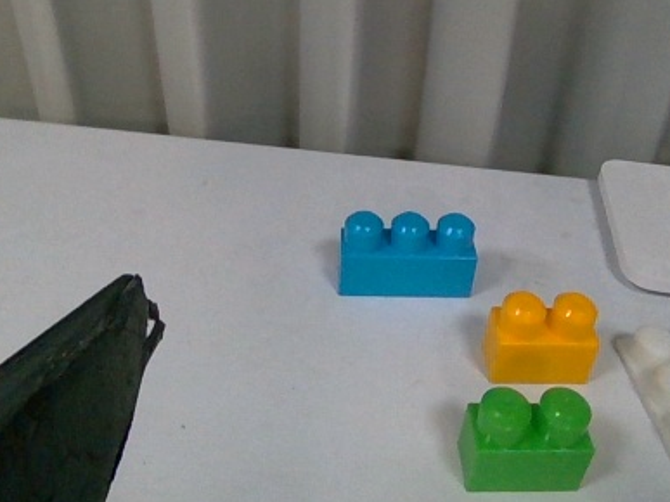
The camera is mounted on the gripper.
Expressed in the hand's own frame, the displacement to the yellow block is 10.3 cm right, 23.4 cm down and 23.8 cm forward.
